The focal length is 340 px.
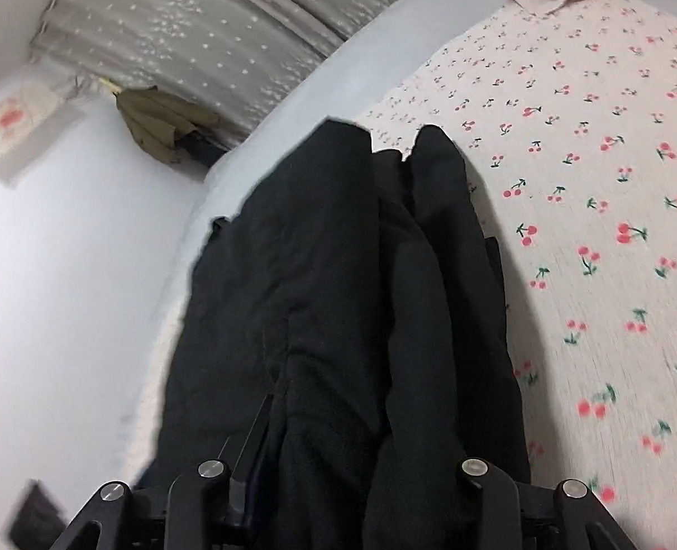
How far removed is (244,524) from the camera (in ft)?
0.19

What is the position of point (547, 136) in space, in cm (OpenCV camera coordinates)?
(14.9, -10.4, 20.1)

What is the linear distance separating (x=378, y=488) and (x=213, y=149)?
2.55 metres

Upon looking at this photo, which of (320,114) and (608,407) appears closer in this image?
(608,407)

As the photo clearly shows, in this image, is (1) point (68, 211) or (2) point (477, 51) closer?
(2) point (477, 51)

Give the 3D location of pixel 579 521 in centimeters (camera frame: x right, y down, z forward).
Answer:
(5.2, 5.1, 4.5)

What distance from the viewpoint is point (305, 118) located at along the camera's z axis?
77.0cm

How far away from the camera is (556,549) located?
0.04 m

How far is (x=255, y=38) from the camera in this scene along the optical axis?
1832 millimetres

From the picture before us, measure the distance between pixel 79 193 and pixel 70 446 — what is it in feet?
4.69

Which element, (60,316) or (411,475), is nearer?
(411,475)

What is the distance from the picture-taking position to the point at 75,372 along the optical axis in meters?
1.24

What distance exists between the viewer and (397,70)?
1.659ft

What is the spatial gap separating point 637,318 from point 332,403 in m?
0.14

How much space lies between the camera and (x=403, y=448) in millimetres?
90

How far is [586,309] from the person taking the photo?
131 millimetres

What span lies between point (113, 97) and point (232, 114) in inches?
40.30

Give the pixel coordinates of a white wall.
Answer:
(7, 286)

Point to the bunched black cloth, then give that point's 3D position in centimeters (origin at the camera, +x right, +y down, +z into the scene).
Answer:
[342,314], at (0.2, 1.5, 12.9)
